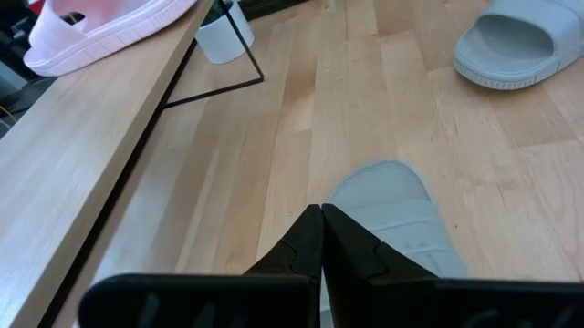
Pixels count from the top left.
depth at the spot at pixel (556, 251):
20 cm
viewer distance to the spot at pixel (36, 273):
16 cm
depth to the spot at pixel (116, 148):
21 cm
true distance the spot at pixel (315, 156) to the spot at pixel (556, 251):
22 cm
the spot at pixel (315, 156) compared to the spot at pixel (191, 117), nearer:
The spot at pixel (315, 156)
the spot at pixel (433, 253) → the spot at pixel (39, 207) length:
26 cm
